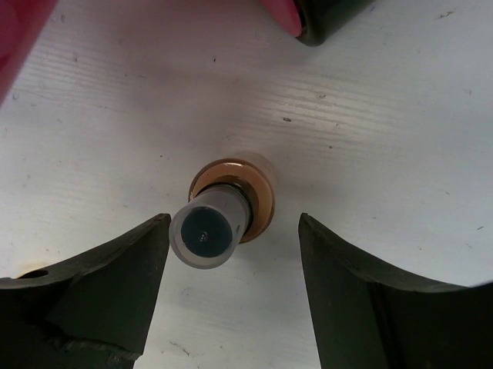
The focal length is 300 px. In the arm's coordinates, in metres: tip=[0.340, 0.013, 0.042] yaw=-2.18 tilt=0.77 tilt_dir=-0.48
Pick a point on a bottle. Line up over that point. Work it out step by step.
Bottle: pixel (223, 219)
Where the gripper would land: (233, 222)
Error right in the image ≈ 0.008 m (measured parallel to the ground, though from here the point appears left of the landing spot)
Error up in the image ≈ 0.017 m
Image right, in the arm's axes = (cos(yaw), sin(yaw)) = (cos(-2.18), sin(-2.18)) = (-0.572, -0.820)
Image up, in the arm's axes = (-sin(yaw), cos(yaw)) = (0.820, -0.572)
Move = error right × image right + error up × image up = 0.008 × (-0.572, -0.820) + 0.017 × (0.820, -0.572) = (0.009, -0.016) m
Goal = tip + move = (0.340, 0.013) + (0.009, -0.016) = (0.349, -0.003) m
Distance to move = √(0.009² + (-0.016)²) = 0.018 m
Lined up before moving (within 0.02 m)? 0.018 < 0.02, so yes
